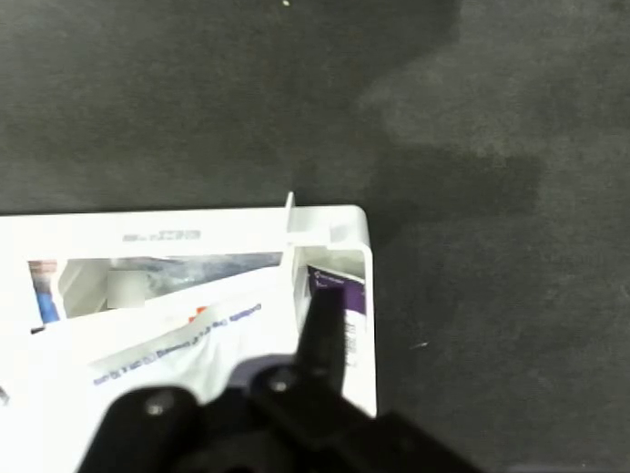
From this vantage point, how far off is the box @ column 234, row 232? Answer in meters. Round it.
The distance from the camera to the box @ column 234, row 232 is 0.28m.
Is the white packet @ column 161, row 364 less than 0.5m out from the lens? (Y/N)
Y
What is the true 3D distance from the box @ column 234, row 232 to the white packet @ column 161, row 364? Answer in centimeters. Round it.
The distance from the box @ column 234, row 232 to the white packet @ column 161, row 364 is 6cm.
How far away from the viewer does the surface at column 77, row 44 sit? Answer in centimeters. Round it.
The distance between the lens and the surface at column 77, row 44 is 28cm.
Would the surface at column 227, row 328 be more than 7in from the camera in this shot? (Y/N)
Y
